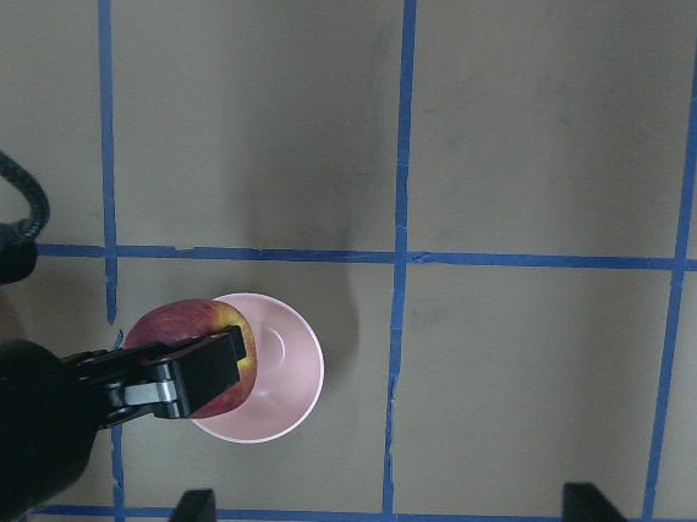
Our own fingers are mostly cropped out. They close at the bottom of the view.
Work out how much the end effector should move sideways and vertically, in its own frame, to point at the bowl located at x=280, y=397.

left 70 mm / down 67 mm

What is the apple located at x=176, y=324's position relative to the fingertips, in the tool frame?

left 113 mm / up 22 mm / forward 180 mm

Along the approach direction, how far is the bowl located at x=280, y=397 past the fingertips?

roughly 331 mm

